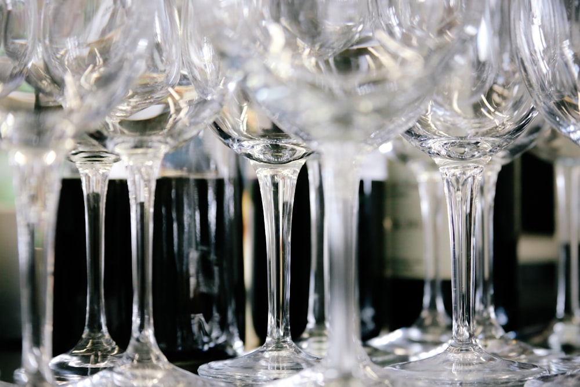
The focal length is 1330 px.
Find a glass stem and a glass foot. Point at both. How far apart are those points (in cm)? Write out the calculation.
Glass stem: at (341, 252), depth ≈ 55.9 cm
Glass foot: at (260, 365), depth ≈ 64.7 cm
Gap across the image ≈ 6.9 cm
Depth gap = 64.7 - 55.9 = 8.8 cm
Total distance = √(gap across the image² + depth gap²) = √(6.9² + 8.8²) = 11.2 cm
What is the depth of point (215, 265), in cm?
74.3
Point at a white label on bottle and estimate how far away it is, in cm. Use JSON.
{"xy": [410, 227], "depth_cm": 89.5}
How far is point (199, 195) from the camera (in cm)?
74.4
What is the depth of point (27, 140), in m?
0.558
